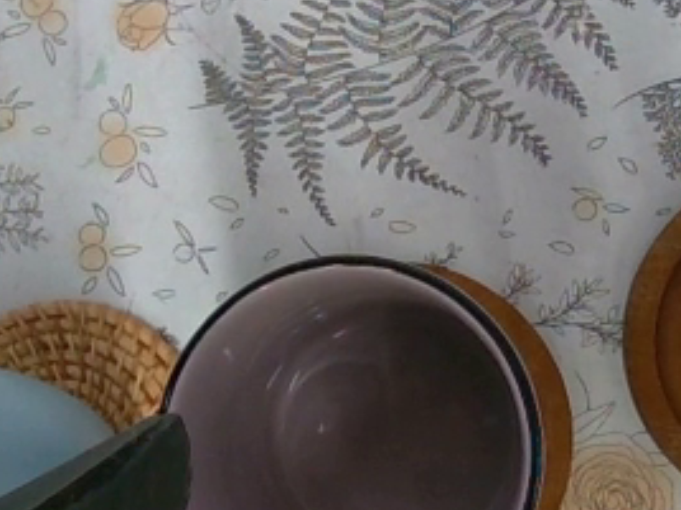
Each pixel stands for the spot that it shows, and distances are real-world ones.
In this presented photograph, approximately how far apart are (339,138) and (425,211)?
0.123 feet

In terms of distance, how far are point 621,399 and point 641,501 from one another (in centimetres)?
3.2

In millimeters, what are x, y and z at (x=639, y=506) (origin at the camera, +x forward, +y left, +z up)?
(296, -92, -78)

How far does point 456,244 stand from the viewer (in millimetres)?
317

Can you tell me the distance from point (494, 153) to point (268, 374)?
0.10 metres

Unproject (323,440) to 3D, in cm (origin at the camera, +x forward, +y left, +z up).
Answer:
(30.8, 0.5, -5.7)

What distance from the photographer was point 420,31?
0.33 meters

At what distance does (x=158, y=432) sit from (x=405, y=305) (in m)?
0.15

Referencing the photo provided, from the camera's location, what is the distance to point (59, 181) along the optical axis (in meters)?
0.35

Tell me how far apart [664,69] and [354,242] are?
113 mm

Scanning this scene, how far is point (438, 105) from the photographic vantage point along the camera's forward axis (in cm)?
32.3

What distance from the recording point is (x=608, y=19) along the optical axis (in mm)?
315

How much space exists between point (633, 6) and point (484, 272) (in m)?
0.10

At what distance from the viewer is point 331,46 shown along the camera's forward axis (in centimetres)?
33.3

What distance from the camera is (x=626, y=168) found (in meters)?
0.31

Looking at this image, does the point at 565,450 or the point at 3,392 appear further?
the point at 565,450

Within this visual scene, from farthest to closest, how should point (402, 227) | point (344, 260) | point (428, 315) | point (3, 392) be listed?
point (402, 227), point (428, 315), point (3, 392), point (344, 260)

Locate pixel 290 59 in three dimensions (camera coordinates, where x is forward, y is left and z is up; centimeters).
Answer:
(33.6, 1.5, 6.4)

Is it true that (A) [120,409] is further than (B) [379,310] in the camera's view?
Yes

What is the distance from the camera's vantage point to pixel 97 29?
352mm

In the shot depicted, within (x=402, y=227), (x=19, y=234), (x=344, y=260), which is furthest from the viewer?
(x=19, y=234)

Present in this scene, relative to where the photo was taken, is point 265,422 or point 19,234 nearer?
point 265,422

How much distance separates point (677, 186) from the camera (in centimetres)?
30.4
